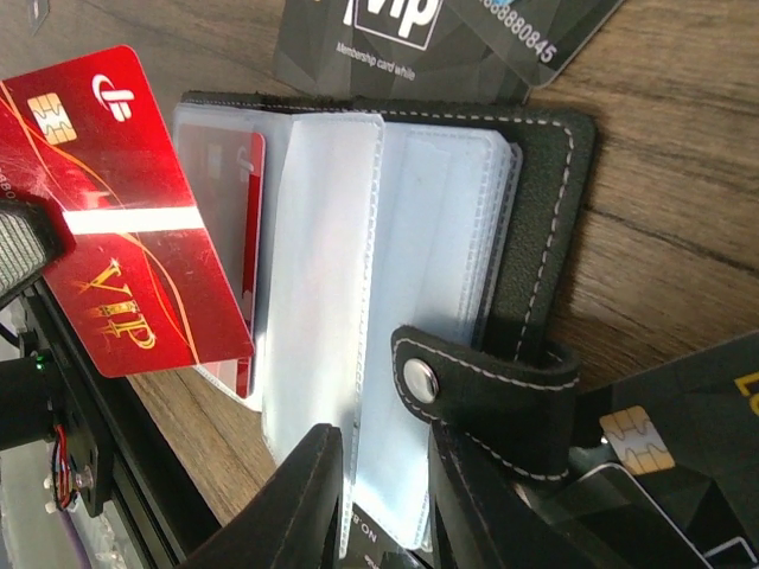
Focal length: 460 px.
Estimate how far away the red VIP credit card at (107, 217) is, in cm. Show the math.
Real span ≈ 8.4 cm
Edges: (47, 69), (168, 368)
Span in the image = √((168 − 47)² + (368 − 69)²) = 323 px
Distance from the camera = focal length × real span / span in the image = 460 × 8.4 / 323 = 12.0 cm
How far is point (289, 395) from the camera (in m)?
0.131
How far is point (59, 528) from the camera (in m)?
0.422
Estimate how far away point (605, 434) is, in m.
0.084
